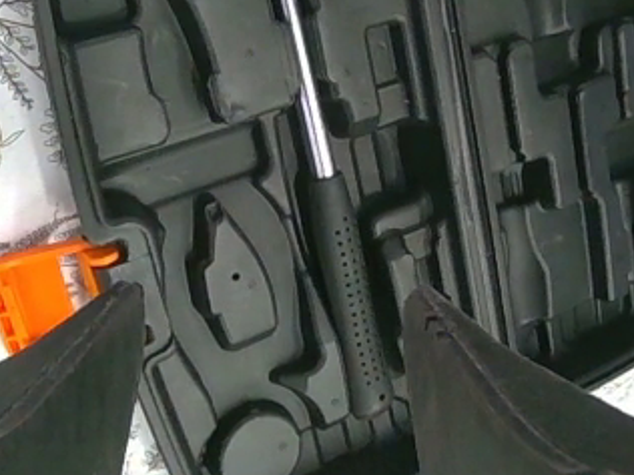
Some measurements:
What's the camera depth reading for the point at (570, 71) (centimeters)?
35.4
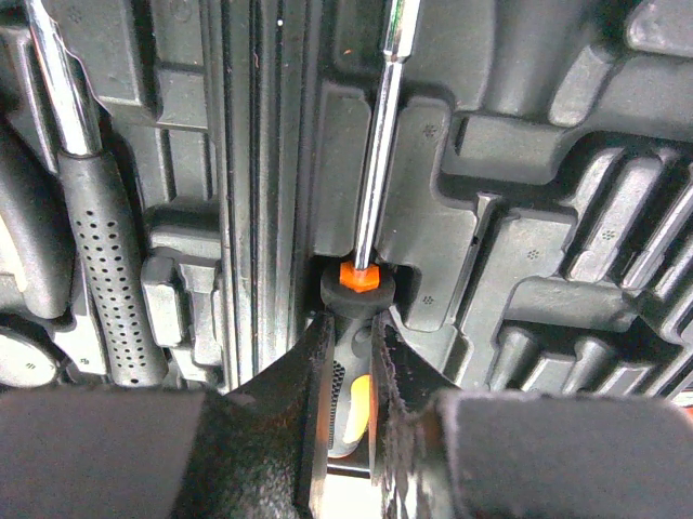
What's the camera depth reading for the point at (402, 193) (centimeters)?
10.8
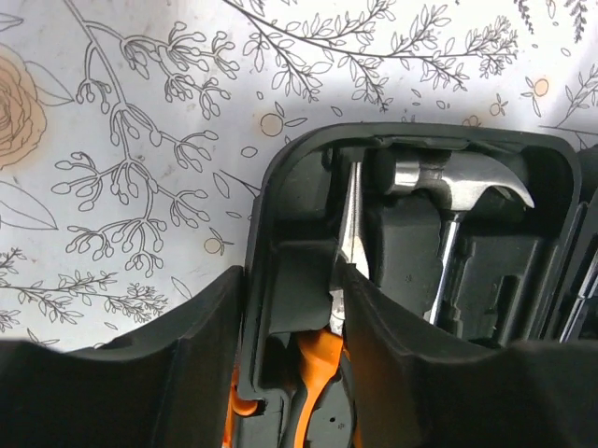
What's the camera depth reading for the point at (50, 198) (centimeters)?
12.8
